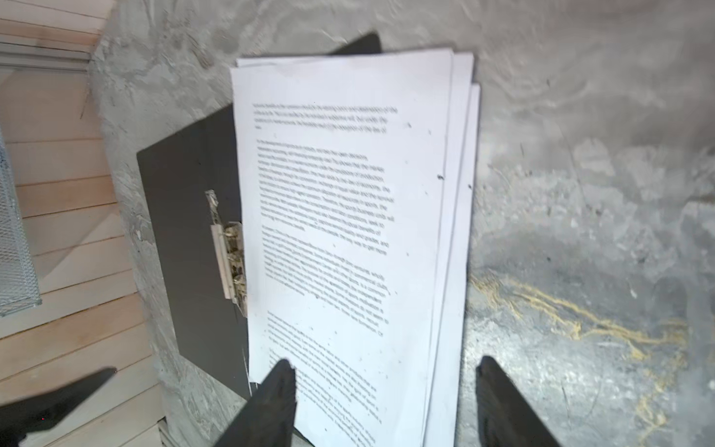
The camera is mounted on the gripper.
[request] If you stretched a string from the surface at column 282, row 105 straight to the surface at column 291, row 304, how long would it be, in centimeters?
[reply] 16.1 centimeters
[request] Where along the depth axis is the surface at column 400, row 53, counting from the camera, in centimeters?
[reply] 17.5 centimeters
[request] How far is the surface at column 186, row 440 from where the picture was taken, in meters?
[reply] 0.659 meters
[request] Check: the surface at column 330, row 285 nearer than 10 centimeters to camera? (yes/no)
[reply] no
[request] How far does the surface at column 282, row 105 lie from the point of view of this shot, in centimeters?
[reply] 25.1 centimeters
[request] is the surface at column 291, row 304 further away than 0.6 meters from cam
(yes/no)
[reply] no
